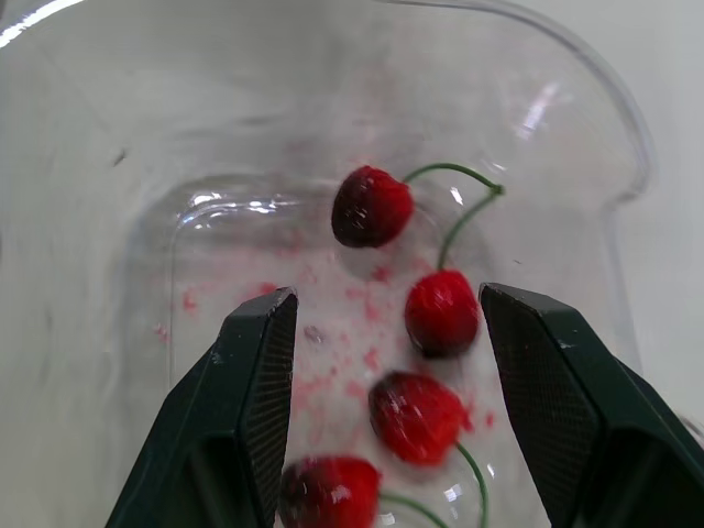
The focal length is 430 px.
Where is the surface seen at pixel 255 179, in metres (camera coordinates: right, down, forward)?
(-0.036, -0.032, 0.159)

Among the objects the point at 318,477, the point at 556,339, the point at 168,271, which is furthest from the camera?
the point at 168,271

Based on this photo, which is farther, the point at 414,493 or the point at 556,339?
the point at 414,493

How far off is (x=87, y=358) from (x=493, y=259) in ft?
0.476

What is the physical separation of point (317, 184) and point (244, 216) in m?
0.029

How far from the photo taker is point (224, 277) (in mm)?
151

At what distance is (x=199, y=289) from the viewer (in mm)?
149

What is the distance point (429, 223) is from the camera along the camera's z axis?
6.46 inches

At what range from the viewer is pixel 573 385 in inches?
2.48

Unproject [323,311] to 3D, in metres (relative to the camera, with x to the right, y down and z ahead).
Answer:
(-0.010, 0.016, 0.153)

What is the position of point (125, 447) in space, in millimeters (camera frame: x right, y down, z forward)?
(-71, 57, 134)

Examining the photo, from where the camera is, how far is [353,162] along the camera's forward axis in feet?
0.542

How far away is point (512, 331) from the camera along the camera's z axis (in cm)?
8.7

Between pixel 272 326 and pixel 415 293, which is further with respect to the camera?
pixel 415 293

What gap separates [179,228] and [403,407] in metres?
0.098

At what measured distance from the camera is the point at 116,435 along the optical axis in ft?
0.441

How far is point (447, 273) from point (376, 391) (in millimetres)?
47

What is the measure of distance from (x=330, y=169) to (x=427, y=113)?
4.6 cm

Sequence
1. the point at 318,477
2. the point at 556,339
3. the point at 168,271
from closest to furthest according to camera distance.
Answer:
the point at 556,339 < the point at 318,477 < the point at 168,271

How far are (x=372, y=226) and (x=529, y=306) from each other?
81 mm

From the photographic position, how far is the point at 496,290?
0.333 feet

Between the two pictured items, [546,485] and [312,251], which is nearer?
[546,485]

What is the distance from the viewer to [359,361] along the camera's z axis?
0.494ft
